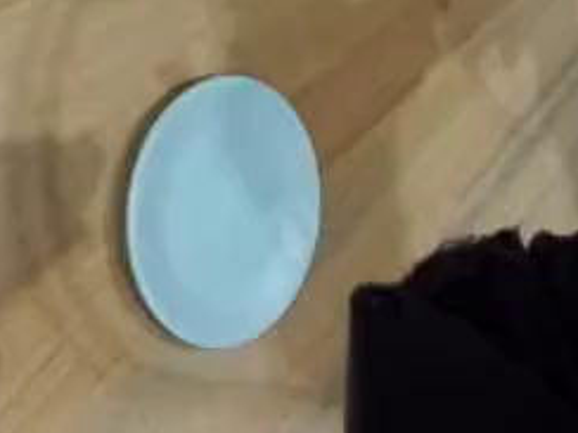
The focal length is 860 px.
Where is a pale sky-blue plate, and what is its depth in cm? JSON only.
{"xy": [221, 216], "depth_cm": 36.5}
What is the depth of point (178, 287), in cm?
34.6
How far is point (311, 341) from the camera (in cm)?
42.7
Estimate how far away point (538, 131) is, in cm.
62.7
